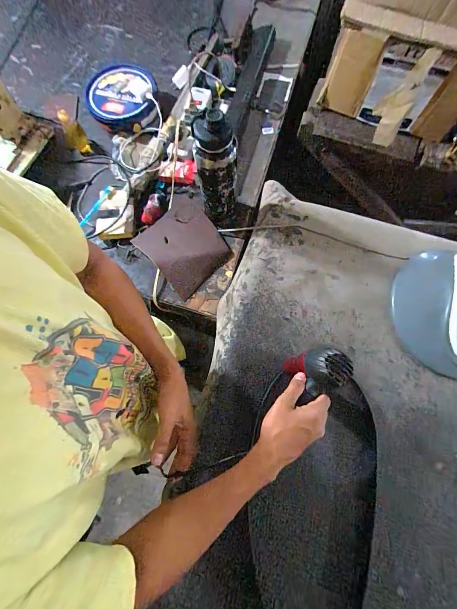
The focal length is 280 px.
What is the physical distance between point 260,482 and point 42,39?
143.7 centimetres

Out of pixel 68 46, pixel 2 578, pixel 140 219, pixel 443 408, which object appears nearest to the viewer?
pixel 2 578

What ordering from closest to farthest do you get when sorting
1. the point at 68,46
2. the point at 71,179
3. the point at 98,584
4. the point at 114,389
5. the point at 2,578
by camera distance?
1. the point at 2,578
2. the point at 98,584
3. the point at 114,389
4. the point at 71,179
5. the point at 68,46

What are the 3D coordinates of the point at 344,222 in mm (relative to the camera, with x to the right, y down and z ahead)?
(285, -202, 702)

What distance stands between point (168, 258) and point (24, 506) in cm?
57.7

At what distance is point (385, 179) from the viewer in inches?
35.09

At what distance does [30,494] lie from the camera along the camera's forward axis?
0.207m

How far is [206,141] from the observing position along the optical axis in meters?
0.528

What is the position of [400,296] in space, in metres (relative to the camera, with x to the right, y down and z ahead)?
(0.455, -0.022, 0.753)

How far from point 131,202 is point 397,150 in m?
0.728

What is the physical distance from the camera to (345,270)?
0.670m

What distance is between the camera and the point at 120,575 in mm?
283

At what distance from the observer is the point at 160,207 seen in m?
0.764

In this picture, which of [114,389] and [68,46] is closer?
[114,389]

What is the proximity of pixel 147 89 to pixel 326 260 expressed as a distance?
0.673m

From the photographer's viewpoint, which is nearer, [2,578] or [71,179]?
[2,578]

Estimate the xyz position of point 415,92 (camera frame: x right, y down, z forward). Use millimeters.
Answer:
(395, -449, 602)

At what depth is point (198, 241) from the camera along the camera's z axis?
2.420 feet

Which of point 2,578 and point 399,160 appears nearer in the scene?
point 2,578

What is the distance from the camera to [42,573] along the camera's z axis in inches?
8.47

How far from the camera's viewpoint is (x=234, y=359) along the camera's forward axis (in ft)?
1.996

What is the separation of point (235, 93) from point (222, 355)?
0.761m

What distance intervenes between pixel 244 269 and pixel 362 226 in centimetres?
31.4
